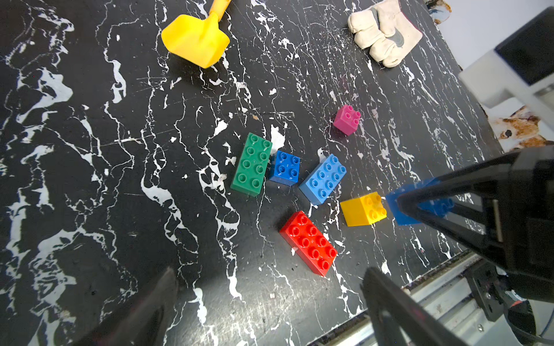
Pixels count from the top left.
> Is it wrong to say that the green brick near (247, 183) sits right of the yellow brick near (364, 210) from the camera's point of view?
Yes
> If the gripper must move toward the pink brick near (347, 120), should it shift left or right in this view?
Right
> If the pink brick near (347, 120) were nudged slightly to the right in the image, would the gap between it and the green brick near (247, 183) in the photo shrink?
No
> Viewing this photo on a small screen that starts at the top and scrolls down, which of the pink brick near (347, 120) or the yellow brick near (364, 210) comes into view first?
The pink brick
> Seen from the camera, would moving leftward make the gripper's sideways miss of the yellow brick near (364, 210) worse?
Yes
